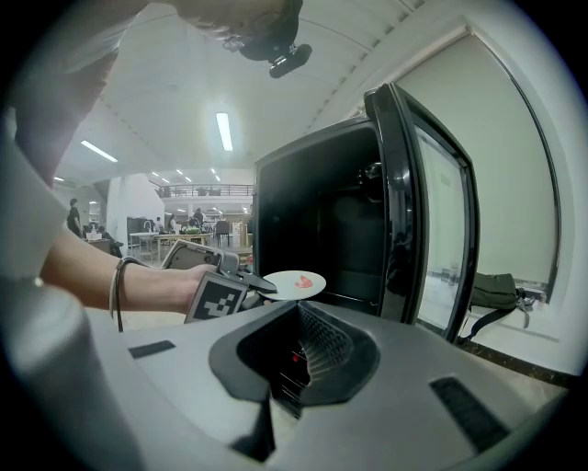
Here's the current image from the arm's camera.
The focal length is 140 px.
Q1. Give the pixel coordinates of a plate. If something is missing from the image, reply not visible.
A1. <294, 280>

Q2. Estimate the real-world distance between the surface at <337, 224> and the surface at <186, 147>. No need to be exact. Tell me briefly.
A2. Roughly 3759 mm in a straight line.

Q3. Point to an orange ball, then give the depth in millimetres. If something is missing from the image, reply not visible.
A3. not visible

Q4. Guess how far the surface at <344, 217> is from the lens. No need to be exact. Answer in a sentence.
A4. Its depth is about 520 mm.

